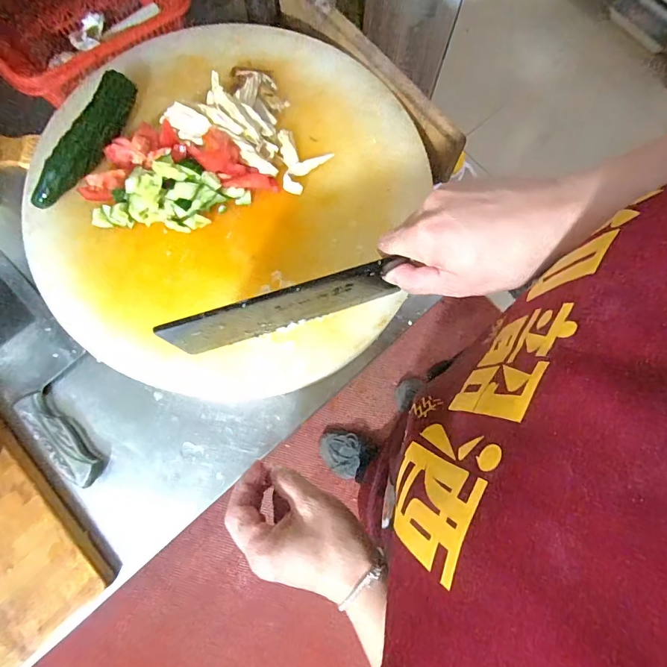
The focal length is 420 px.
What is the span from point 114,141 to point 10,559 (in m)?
0.410

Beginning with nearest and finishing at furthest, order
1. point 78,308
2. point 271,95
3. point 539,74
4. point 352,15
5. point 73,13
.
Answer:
point 78,308 < point 271,95 < point 73,13 < point 352,15 < point 539,74

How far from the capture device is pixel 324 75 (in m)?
0.464

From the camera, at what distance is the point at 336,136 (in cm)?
44.6

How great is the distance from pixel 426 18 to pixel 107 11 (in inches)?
29.39

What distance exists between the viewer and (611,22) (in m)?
1.497

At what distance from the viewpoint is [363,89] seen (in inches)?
18.17

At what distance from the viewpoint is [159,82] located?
0.452 m

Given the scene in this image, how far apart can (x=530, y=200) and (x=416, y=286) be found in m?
0.087

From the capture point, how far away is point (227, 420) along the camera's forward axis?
1.466 ft

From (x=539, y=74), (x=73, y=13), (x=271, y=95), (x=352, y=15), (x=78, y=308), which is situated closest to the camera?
(x=78, y=308)

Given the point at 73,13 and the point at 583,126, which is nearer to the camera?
the point at 73,13

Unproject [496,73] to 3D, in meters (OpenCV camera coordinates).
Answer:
(0.648, -1.033, 1.661)

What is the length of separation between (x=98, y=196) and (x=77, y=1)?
0.294 m

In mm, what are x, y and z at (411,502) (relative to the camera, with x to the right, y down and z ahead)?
(38, 83, 206)

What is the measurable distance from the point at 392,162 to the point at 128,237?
0.278 m

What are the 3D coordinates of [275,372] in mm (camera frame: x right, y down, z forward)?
(-57, 38, 409)

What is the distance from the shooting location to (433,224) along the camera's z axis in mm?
254

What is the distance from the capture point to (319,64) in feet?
1.530

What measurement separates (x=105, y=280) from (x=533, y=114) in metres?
1.869

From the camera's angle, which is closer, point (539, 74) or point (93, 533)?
point (93, 533)

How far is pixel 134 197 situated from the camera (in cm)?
39.8

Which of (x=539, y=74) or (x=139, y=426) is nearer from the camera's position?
(x=139, y=426)
